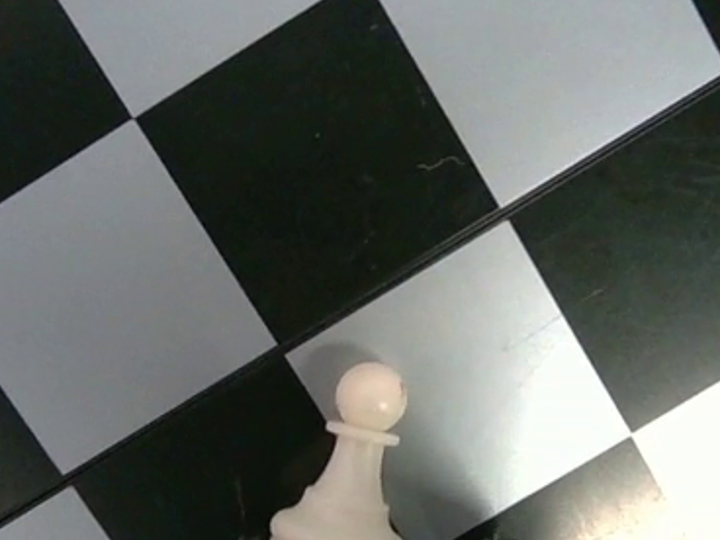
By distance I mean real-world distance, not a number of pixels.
### Pixel (362, 55) is how far from pixel (599, 460)?
~5.8 cm

### What's the as-the-crow-flies distance from pixel (719, 163) to pixel (638, 96)?
~1.3 cm

### What's the camera depth reading for pixel (560, 61)?
~9.1 cm

### Say how far pixel (245, 243) is from pixel (49, 265).
~2.4 cm

### What is the distance between the camera and pixel (638, 96)?
~9.2 cm

### Please tell me the depth of pixel (49, 265) as seen from the camera.
~9.2 cm

### distance from camera to pixel (719, 163)?
~9.2 cm

